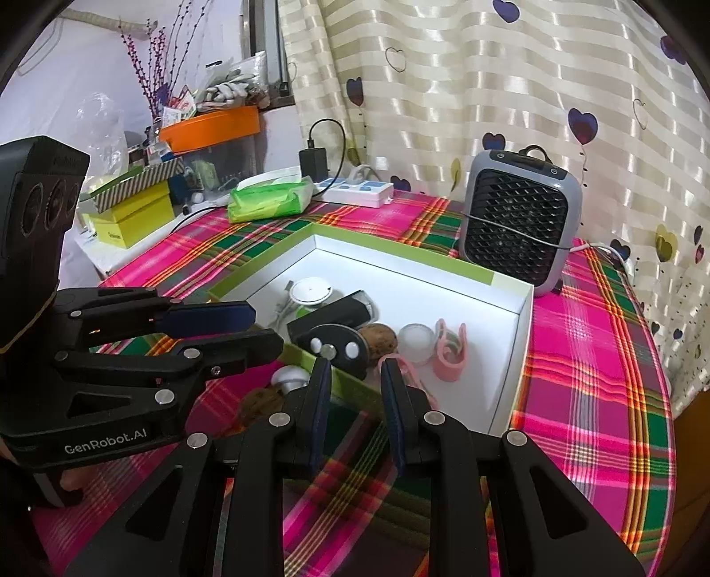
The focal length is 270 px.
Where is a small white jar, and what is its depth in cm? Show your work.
Pixel: (415, 343)
Opposite edges: (397, 339), (433, 347)
Size in pixels = sqrt((433 - 397)^2 + (347 - 339)^2) = 37 px
True size ≈ 2.5 cm
Distance = focal length * true size / size in pixels = 270 * 2.5 / 37 = 18.2 cm
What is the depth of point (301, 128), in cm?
52.3
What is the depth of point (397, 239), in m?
0.337
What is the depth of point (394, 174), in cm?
49.6
